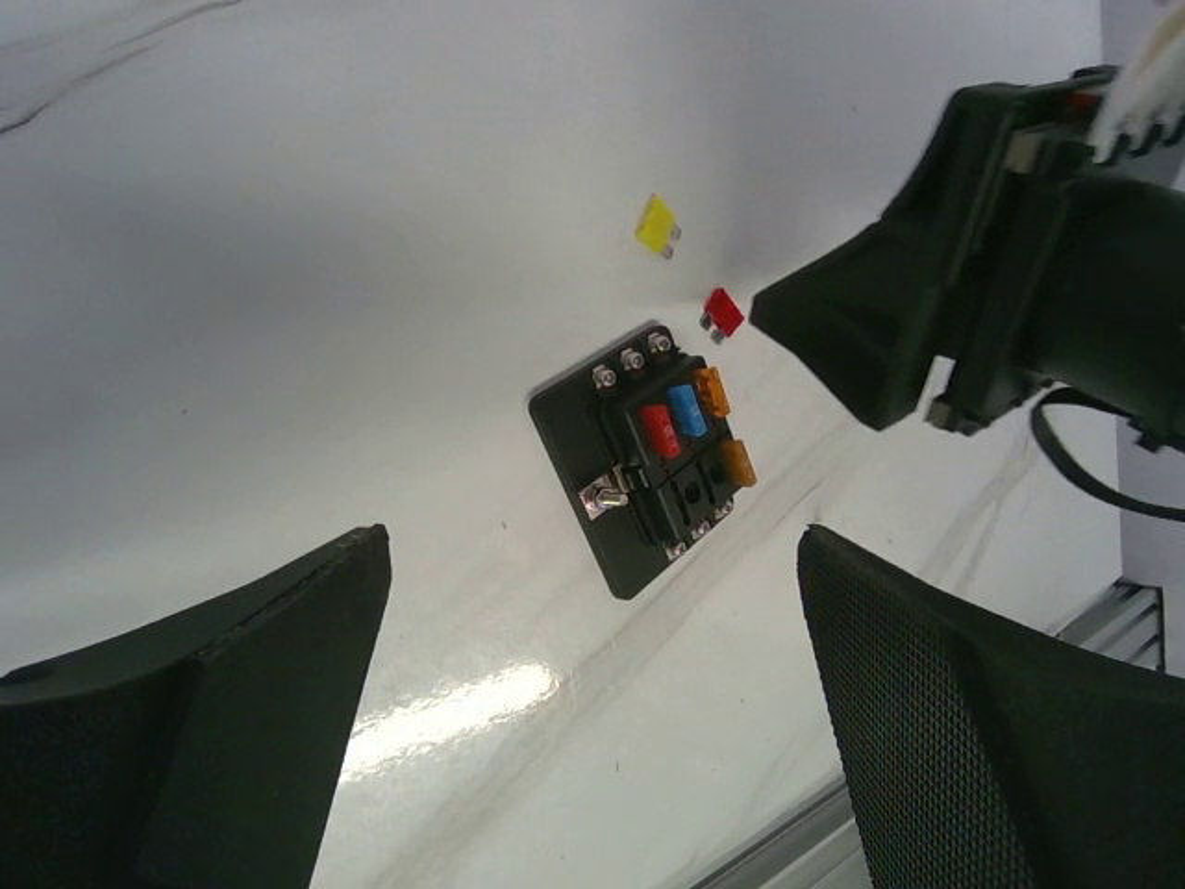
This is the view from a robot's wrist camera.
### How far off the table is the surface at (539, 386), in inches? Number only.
0.0

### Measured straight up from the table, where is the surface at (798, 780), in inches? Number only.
0.0

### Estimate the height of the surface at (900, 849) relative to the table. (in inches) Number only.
6.5

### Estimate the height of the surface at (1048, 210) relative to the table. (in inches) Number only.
5.5

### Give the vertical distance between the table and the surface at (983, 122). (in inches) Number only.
5.1

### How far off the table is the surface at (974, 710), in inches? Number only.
7.0

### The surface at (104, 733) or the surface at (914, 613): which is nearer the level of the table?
surface at (104, 733)

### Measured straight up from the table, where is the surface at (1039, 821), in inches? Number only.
7.3

